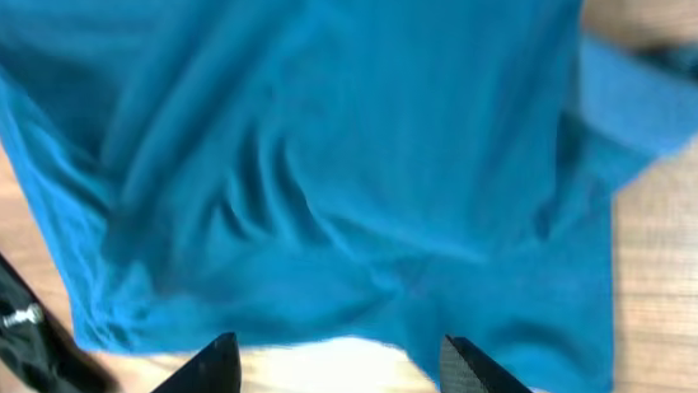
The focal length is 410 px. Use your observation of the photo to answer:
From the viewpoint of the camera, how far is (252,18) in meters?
0.281

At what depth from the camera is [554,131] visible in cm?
24.1

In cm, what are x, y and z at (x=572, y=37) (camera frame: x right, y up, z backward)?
(12.1, 8.6, -22.1)

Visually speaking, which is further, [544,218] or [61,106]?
[61,106]

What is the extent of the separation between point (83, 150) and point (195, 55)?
0.537 ft

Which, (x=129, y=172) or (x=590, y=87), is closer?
(x=590, y=87)

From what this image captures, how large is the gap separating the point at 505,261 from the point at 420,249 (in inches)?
2.36

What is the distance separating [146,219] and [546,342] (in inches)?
14.14

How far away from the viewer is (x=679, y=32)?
20.5 cm

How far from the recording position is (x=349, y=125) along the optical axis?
28.9cm

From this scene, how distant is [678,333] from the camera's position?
26.5cm

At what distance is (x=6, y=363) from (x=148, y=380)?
283 mm

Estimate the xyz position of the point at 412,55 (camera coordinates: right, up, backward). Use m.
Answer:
(0.039, 0.086, -0.253)

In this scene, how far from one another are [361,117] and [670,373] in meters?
0.275

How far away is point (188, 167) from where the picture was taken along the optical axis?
14.12 inches

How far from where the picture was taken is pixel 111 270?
1.317 feet

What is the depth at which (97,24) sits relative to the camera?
33.9 centimetres

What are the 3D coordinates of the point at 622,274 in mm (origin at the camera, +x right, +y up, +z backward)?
(177, -50, -263)

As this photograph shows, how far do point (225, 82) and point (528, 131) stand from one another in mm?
216

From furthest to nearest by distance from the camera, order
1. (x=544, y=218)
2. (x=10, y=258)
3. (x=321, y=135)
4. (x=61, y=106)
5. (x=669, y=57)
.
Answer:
1. (x=10, y=258)
2. (x=61, y=106)
3. (x=321, y=135)
4. (x=544, y=218)
5. (x=669, y=57)

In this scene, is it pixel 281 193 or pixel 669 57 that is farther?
pixel 281 193

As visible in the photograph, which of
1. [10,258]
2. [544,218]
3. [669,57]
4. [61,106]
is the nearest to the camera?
[669,57]

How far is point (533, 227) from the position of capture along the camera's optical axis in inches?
10.56
